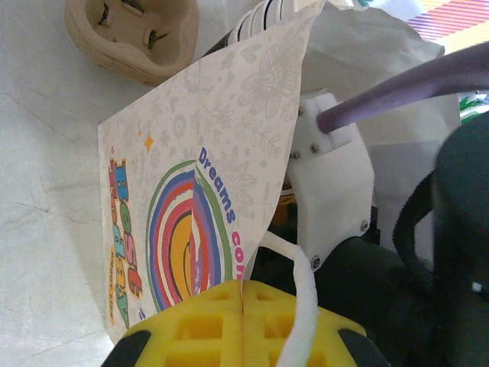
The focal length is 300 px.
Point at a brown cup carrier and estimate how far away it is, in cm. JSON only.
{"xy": [143, 40], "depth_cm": 29.3}
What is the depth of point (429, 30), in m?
0.660
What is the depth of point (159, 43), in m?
0.292
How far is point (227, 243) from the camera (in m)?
0.105
